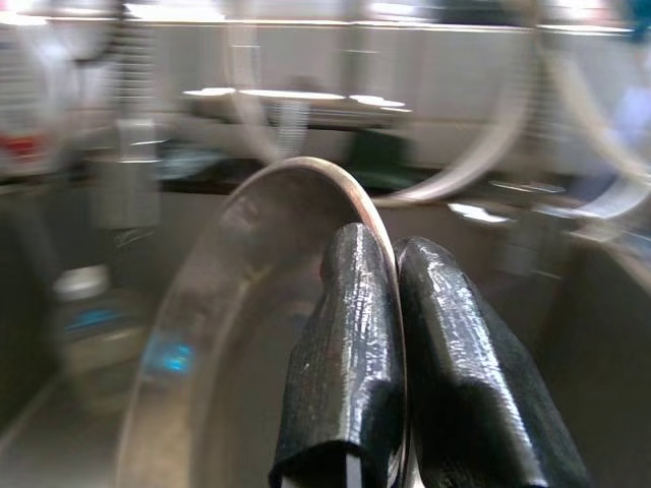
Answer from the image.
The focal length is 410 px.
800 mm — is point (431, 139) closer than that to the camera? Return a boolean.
True

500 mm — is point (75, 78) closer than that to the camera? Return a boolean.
True

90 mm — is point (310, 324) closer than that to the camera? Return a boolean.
True

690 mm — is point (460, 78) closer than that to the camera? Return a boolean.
True

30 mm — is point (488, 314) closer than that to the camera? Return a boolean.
False

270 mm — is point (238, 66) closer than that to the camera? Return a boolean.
False

